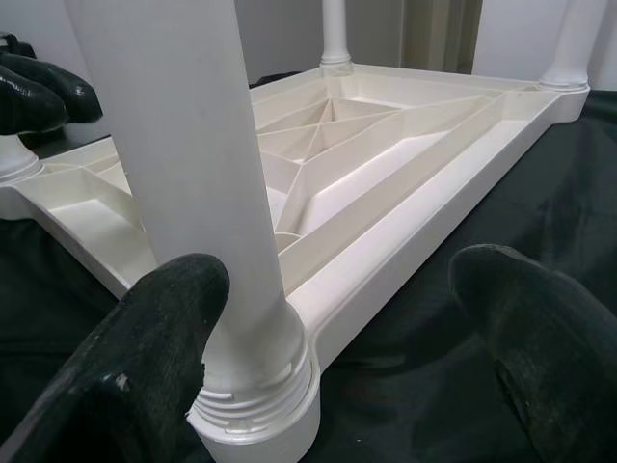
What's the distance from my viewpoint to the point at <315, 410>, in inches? 5.5 in or so.
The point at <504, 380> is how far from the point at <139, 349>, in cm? Around 7.0 cm.
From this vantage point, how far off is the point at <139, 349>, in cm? It's about 6.1 cm away.
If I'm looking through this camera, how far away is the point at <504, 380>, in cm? I'd say 7.9 cm.
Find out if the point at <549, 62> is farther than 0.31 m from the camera Yes
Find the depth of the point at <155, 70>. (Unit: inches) The camera is 3.4 in from the point at <155, 70>.
